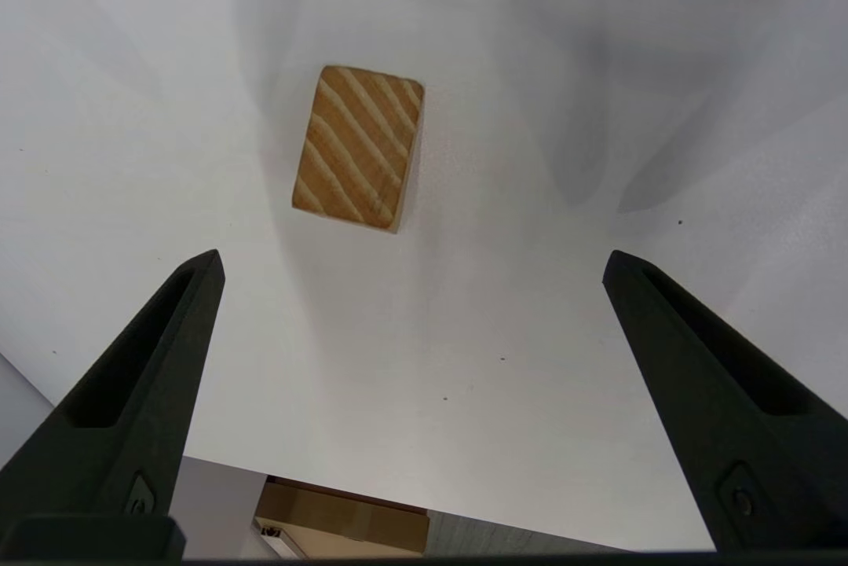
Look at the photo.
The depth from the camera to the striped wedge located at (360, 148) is 12.0cm.
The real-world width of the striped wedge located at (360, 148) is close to 2.6cm.
